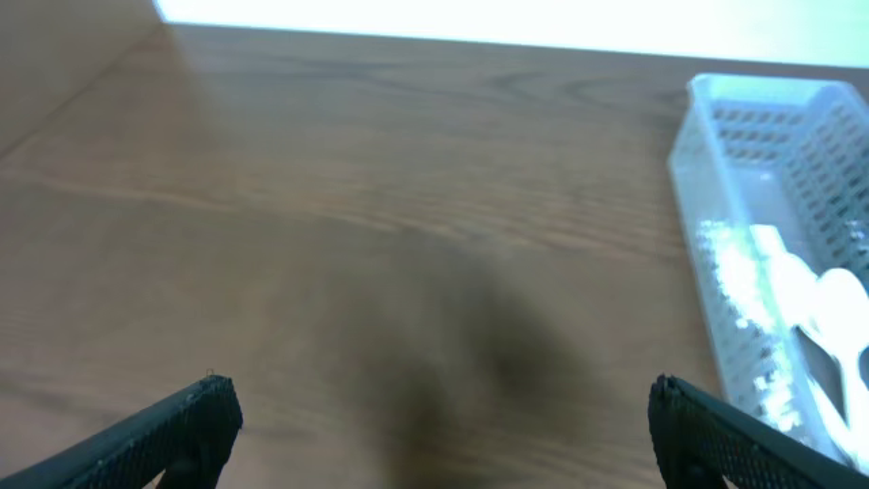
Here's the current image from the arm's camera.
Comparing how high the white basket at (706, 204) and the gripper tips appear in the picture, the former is higher.
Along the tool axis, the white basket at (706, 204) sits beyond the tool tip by 26.3cm.
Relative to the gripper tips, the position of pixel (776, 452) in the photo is lower.
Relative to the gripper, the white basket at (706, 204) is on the right.
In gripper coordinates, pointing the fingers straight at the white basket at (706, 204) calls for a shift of 21.4cm right and 5.4cm down.
